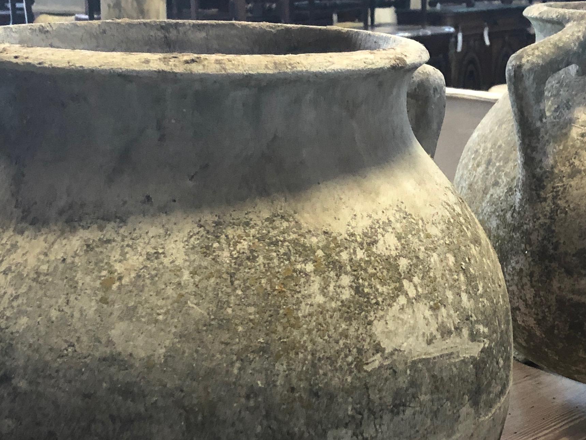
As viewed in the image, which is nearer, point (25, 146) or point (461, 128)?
point (25, 146)

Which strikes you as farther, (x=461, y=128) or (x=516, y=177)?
(x=461, y=128)

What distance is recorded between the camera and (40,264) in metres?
0.68

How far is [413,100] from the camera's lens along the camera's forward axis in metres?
0.94

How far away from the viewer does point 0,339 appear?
0.67 metres

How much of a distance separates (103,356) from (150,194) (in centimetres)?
11

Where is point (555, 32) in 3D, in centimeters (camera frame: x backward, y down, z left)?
(-117, -21, -29)

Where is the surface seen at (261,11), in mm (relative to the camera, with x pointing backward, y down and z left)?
(-6589, -1258, 185)

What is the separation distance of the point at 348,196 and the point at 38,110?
21 cm

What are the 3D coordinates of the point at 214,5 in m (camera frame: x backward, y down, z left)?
(-6.91, -1.35, 0.49)

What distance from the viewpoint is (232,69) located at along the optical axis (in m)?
0.68

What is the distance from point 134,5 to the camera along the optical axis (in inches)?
250

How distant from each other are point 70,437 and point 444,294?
0.88 ft

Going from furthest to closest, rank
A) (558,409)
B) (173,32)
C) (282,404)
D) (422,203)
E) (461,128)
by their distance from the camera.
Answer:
(461,128) → (558,409) → (173,32) → (422,203) → (282,404)

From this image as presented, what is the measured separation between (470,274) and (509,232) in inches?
14.9

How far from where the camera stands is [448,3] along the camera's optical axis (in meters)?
6.84

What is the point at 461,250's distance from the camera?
775 millimetres

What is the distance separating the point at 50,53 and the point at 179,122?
0.10m

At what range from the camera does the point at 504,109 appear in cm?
125

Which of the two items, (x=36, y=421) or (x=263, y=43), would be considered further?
(x=263, y=43)

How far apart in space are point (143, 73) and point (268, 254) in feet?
0.45

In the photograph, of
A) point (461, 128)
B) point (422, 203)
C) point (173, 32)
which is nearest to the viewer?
point (422, 203)

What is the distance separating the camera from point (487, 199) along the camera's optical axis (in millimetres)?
1177
